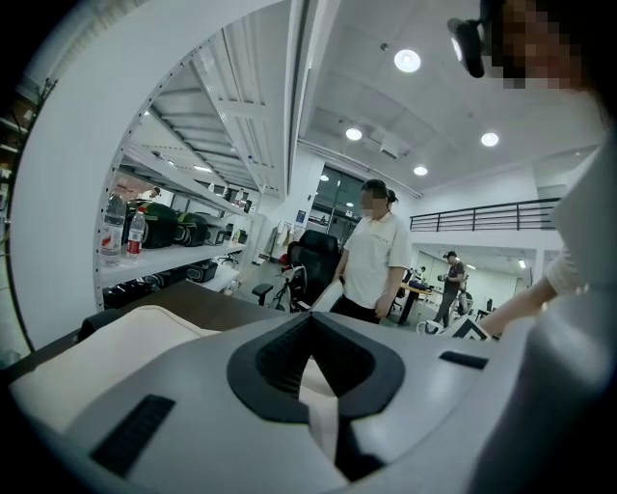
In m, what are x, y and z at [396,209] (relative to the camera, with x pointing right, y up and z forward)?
(3.971, 1.465, 5.891)

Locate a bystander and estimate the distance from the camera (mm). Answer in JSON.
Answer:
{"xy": [379, 256], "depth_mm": 845}

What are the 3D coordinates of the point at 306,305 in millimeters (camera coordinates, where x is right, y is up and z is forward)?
(-18, -448, 978)

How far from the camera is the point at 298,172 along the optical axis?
17.684 feet

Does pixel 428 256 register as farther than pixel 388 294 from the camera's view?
Yes

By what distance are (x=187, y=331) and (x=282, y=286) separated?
0.723m

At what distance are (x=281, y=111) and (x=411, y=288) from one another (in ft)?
11.471

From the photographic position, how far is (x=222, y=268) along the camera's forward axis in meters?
1.909

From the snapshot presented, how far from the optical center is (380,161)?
554.4 cm

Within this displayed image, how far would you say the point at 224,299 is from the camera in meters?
0.424

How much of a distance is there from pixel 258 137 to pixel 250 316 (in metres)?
2.983

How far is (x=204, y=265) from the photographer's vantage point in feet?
4.225

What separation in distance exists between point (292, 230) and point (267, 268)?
1.644m

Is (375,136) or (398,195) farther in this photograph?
(398,195)

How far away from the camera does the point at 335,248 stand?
128.0 cm

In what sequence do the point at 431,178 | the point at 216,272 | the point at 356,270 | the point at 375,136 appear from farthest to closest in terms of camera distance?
the point at 431,178, the point at 375,136, the point at 216,272, the point at 356,270

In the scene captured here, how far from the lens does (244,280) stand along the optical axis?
9.673 ft

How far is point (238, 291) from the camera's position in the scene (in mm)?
2291
